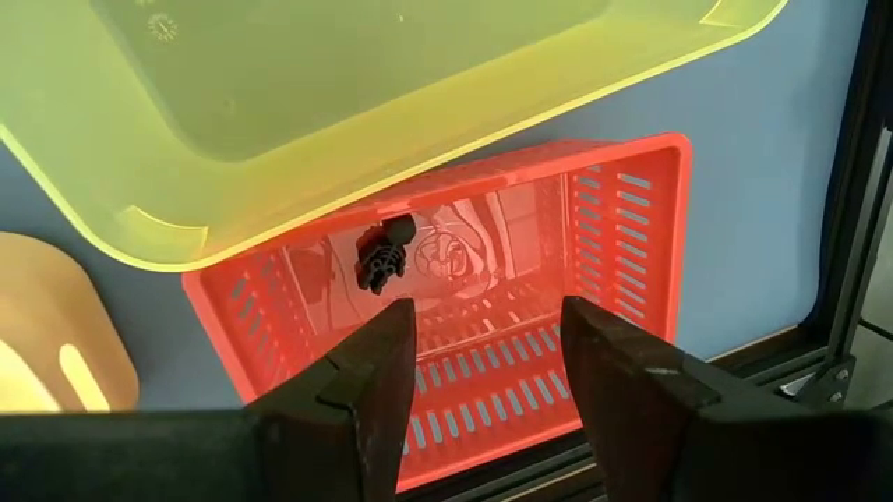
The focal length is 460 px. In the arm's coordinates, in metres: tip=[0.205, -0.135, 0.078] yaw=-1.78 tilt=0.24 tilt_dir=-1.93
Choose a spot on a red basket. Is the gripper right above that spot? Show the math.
Red basket: pixel (550, 222)
Where the gripper would land: (420, 216)
Error right in the picture ~ 0.059 m
Error up in the picture ~ -0.007 m
Picture right, in the arm's axes = (cos(yaw), sin(yaw)) = (cos(-1.78), sin(-1.78)) = (-0.208, -0.978)
Picture up, in the arm's axes = (-sin(yaw), cos(yaw)) = (0.978, -0.208)
Move = error right * picture right + error up * picture up = 0.059 * (-0.208, -0.978) + (-0.007) * (0.978, -0.208) = (-0.019, -0.056) m
Target = tip + move = (0.205, -0.135) + (-0.019, -0.056) = (0.186, -0.191) m
Length of the move = sqrt((-0.019)**2 + (-0.056)**2) = 0.059 m
Lined up (within 0.02 m)? 0.059 >= 0.02, so no
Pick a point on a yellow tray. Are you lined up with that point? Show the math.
Yellow tray: pixel (209, 117)
Where the gripper would land: (420, 216)
Error right in the picture ~ -0.072 m
Error up in the picture ~ 0.042 m
Picture right, in the arm's axes = (cos(yaw), sin(yaw)) = (cos(-1.78), sin(-1.78)) = (-0.208, -0.978)
Picture up, in the arm's axes = (-sin(yaw), cos(yaw)) = (0.978, -0.208)
Move = error right * picture right + error up * picture up = -0.072 * (-0.208, -0.978) + 0.042 * (0.978, -0.208) = (0.056, 0.062) m
Target = tip + move = (0.205, -0.135) + (0.056, 0.062) = (0.261, -0.073) m
Length of the move = sqrt(0.056**2 + 0.062**2) = 0.084 m
Lined up (within 0.02 m)? 0.084 >= 0.02, so no
